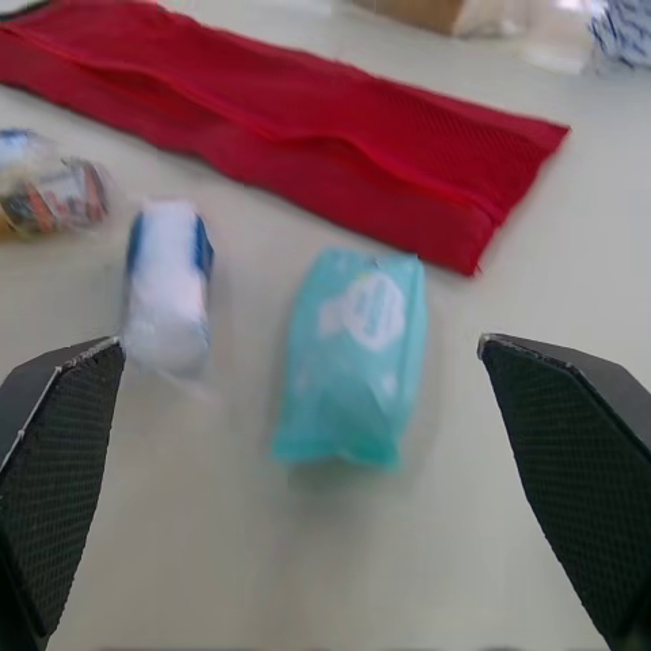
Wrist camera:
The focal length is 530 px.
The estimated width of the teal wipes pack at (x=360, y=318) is 4.6 cm.
